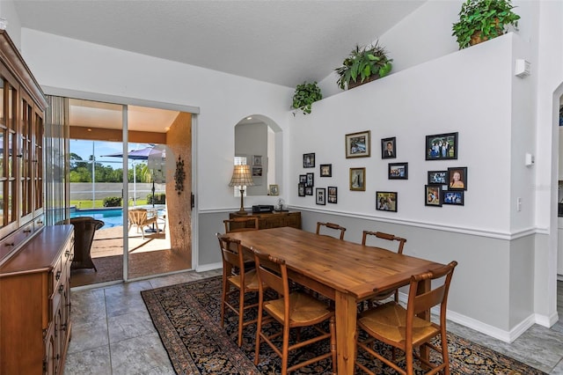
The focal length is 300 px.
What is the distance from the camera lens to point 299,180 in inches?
197

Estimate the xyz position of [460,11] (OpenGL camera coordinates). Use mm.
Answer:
(1777, 1742, -2984)

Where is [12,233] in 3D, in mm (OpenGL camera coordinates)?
(-1548, -266, -1731)

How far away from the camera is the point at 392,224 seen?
3.51 metres

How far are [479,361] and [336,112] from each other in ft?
10.3

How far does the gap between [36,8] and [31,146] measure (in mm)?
1722

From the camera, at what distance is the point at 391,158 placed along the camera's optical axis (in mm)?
3484

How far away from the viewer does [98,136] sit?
3.75m

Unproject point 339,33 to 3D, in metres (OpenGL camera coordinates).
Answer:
(0.75, 2.01, -3.92)

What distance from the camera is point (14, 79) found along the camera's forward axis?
1.73 meters

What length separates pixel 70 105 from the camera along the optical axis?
354 cm

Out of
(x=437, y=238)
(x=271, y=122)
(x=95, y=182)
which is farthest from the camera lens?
(x=271, y=122)

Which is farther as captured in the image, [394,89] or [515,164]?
[394,89]

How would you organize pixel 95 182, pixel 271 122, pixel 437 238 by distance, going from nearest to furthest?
pixel 437 238 → pixel 95 182 → pixel 271 122

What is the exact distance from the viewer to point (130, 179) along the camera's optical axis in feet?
13.0

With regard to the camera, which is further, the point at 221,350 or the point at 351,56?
the point at 351,56

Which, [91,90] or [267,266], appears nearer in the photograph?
[267,266]

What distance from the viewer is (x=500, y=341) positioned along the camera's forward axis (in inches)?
99.5

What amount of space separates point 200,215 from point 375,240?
244 cm

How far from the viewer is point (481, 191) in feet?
8.95

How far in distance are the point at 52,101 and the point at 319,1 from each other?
3.20m

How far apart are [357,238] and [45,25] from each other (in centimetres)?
430

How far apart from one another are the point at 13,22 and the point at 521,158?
15.8 feet
